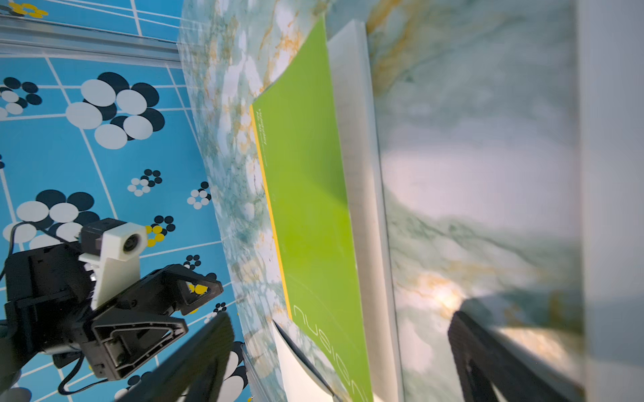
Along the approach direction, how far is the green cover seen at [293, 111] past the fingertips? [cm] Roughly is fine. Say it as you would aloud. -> Nine centimetres
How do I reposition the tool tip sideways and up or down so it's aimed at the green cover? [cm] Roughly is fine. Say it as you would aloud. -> Three centimetres left; seven centimetres up
